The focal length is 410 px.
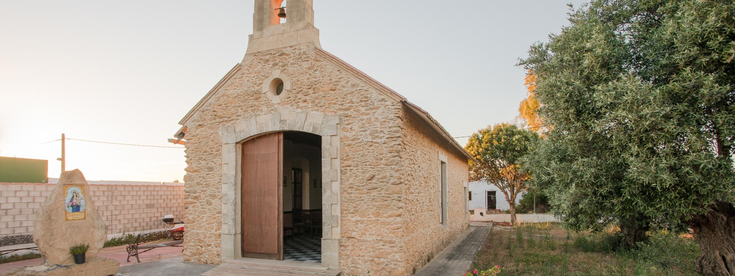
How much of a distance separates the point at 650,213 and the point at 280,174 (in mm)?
6547

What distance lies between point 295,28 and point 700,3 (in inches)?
264

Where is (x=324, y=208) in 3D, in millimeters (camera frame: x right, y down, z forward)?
(-787, 1303, 7516)

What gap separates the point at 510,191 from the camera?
73.3ft

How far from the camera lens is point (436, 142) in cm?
1061

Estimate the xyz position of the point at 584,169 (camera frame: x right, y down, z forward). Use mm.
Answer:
(3784, 543, 7098)

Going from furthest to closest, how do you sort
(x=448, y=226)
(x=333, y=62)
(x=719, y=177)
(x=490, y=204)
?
(x=490, y=204), (x=448, y=226), (x=333, y=62), (x=719, y=177)

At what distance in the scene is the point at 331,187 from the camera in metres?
7.52

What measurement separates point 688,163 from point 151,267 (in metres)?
9.71

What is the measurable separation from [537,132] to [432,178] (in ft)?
47.8

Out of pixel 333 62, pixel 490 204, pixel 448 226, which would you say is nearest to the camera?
pixel 333 62

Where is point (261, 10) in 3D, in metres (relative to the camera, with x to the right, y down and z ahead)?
(-2.28, -2.74, 8.77)

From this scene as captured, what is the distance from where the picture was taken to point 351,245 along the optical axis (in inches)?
288

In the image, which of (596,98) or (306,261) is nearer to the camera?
(596,98)

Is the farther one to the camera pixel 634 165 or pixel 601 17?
pixel 601 17

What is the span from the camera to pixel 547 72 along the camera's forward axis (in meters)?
8.91

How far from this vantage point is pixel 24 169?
14.5 m

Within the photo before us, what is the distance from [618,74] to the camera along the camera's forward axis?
7.08 meters

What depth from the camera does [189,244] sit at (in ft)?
29.0

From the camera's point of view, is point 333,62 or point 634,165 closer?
point 634,165

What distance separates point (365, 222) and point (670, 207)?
4.90 m

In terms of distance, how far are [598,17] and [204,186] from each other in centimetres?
878

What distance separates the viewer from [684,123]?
602 centimetres
